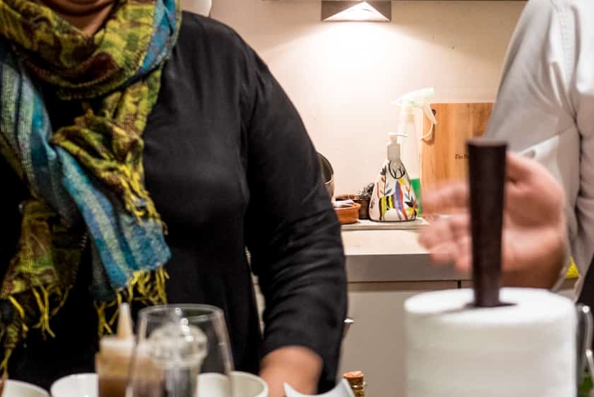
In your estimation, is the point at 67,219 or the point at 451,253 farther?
the point at 67,219

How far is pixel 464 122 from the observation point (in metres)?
3.26

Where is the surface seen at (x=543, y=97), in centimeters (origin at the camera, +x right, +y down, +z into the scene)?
(33, -13, 173)

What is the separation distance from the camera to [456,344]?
82 centimetres

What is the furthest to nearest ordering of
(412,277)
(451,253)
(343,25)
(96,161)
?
(343,25), (412,277), (96,161), (451,253)

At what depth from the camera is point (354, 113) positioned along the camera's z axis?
328 cm

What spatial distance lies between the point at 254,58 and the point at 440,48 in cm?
161

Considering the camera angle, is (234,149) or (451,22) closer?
(234,149)

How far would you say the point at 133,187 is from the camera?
1.59m

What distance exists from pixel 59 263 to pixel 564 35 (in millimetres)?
721

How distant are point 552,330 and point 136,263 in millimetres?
809

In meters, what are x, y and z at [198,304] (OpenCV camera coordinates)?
(-0.12, 0.13, 1.67)

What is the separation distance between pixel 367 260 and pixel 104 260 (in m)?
1.25

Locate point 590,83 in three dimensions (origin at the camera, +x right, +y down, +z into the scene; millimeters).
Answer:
(378, -148, 1683)

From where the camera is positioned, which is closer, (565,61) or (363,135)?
(565,61)

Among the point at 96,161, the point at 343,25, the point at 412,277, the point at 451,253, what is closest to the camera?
the point at 451,253

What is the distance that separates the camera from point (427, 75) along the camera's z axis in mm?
3294

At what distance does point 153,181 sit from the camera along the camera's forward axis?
163 cm

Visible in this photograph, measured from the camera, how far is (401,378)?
2.80 meters

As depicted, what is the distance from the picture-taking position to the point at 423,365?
0.84m

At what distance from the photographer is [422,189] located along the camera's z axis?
3181 millimetres

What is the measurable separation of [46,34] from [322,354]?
527mm

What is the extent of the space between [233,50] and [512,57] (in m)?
0.39
